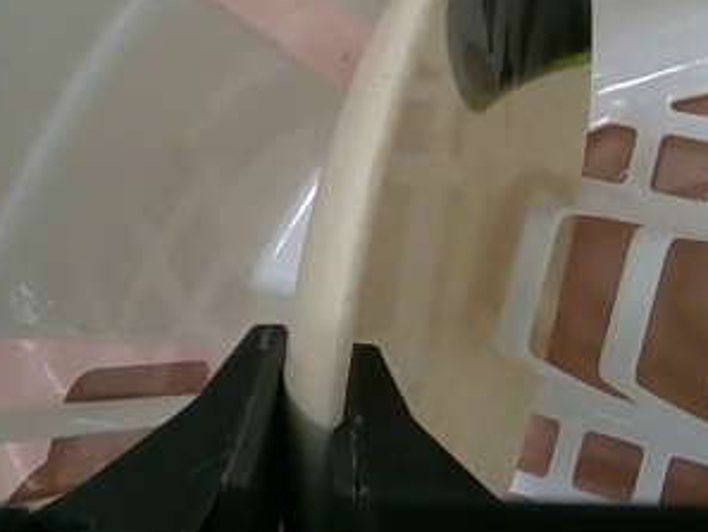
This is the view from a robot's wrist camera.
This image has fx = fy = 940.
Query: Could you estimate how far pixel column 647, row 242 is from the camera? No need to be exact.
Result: 20 cm.
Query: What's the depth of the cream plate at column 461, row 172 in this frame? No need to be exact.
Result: About 16 cm from the camera.
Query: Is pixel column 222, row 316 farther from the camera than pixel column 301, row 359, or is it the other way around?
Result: Pixel column 222, row 316 is more distant.
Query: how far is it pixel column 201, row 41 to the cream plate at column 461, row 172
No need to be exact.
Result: Best guess: 5 cm.
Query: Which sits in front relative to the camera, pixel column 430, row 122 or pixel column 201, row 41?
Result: Looks like pixel column 430, row 122.
